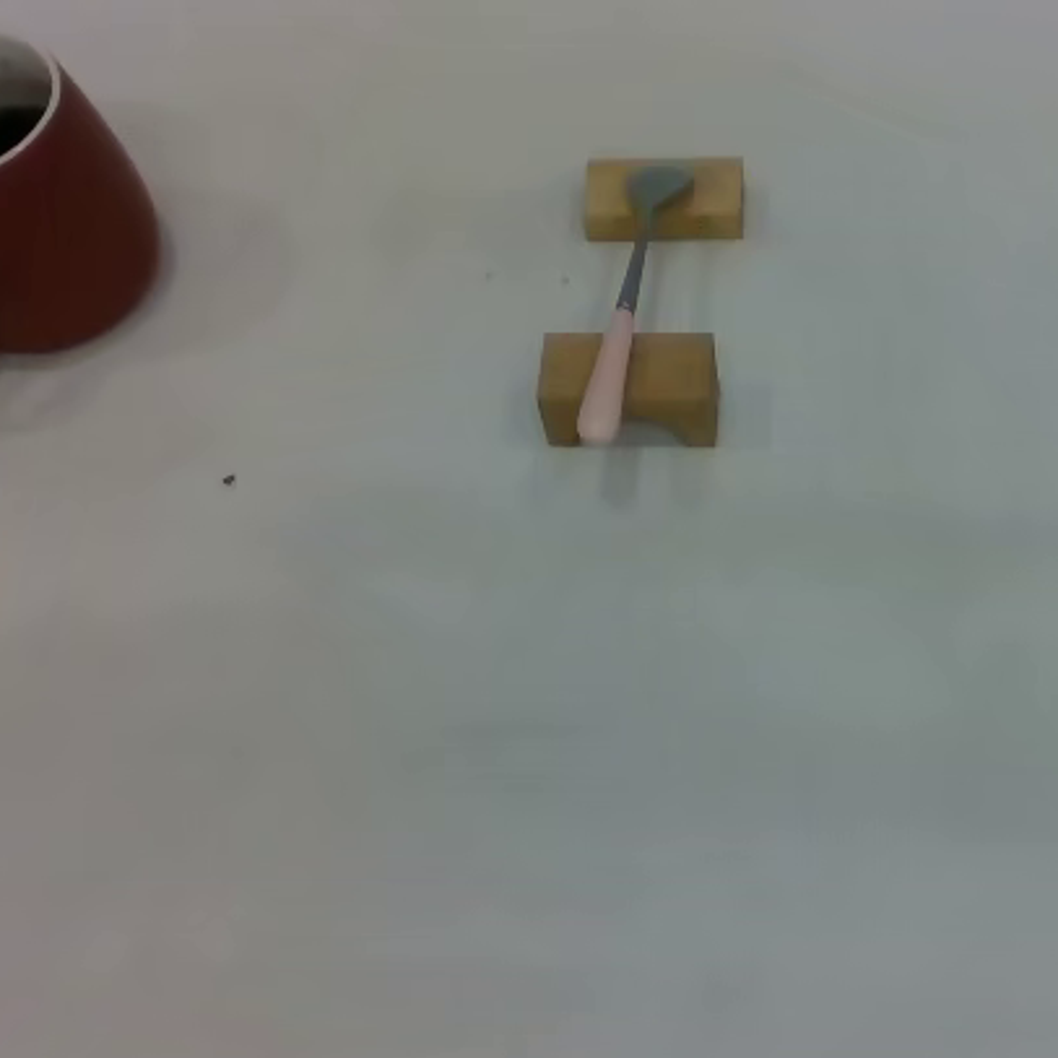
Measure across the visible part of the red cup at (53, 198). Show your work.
True size ≈ 10.7 cm
Edge pixels: (53, 58), (53, 352)
Apparent size = 352 − 58 = 294 px
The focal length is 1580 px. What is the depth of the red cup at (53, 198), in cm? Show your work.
Distance from the camera = focal length × true size ÷ apparent size = 1580 × 10.7 ÷ 294 = 57.5 cm
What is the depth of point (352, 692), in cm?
52.3
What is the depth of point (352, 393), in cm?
58.2
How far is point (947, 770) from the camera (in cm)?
50.4
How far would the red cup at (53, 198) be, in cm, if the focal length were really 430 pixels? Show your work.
Distance from the camera = focal length × true size ÷ apparent size = 430 × 10.7 ÷ 294 = 15.6 cm
